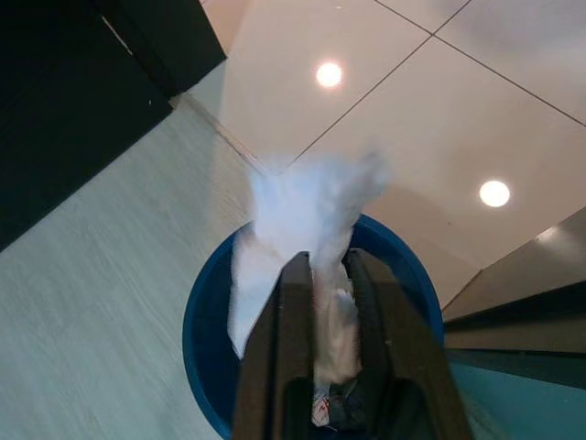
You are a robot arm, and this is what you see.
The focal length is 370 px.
Measured from the camera, the farther of the point at [274, 316] and the point at [372, 126] is the point at [372, 126].
Taking depth into account, the point at [242, 86] and the point at [179, 82] are 0.147 metres apart.
The 3D distance between the point at [386, 38] and the point at [274, 316] comes to 0.876 metres.
In this photo, of the point at [420, 327] and the point at [386, 38], the more distant one is the point at [386, 38].
